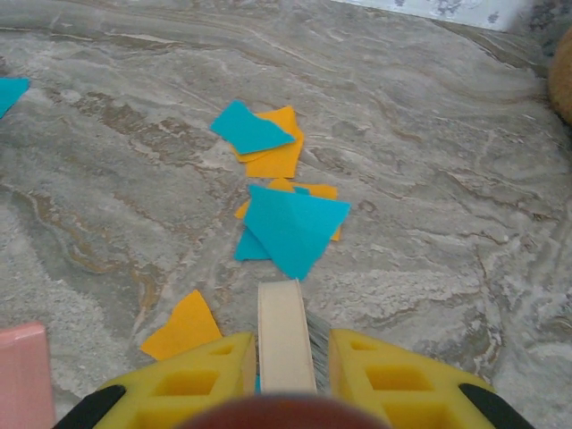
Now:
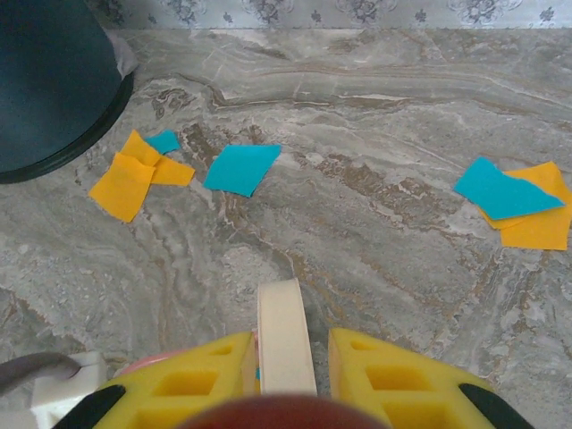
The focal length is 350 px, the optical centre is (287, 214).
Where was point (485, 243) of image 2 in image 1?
[232, 175]
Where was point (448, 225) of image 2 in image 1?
[201, 160]
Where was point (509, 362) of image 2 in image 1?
[241, 272]
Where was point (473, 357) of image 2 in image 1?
[212, 272]
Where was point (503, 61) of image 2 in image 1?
[266, 17]
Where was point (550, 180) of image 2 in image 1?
[288, 121]
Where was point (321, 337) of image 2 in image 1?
[65, 275]
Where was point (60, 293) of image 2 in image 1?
out of view
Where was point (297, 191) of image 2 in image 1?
[47, 130]
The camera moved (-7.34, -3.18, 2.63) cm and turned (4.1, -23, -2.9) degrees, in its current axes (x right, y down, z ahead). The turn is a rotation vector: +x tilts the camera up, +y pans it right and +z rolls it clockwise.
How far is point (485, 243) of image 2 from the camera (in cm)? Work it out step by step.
Match in image 1: (232, 175)
Lens distortion: small
With the camera's turn undone = (232, 175) rotated by (-4.1, 23, 2.9) degrees = (376, 201)
Shift in x = 376 − 485 = -109 px
Pixels from centre = 376 − 287 = 89 px
Depth = (focal length × move right − pixels from centre × move ahead) ÷ shift = (350 × (-7.34) − 89 × 2.63) ÷ (-109) = (-2569 − 234.07) ÷ (-109) = -2803.07 ÷ (-109) = 25.7 cm
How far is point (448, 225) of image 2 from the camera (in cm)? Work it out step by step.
Match in image 1: (201, 160)
Lens distortion: small
With the camera's turn undone = (201, 160) rotated by (-4.1, 23, 2.9) degrees = (346, 186)
Shift in x = 346 − 448 = -102 px
Pixels from centre = 346 − 287 = 59 px
Depth = (focal length × move right − pixels from centre × move ahead) ÷ shift = (350 × (-7.34) − 59 × 2.63) ÷ (-102) = (-2569 − 155.17) ÷ (-102) = -2724.17 ÷ (-102) = 26.7 cm
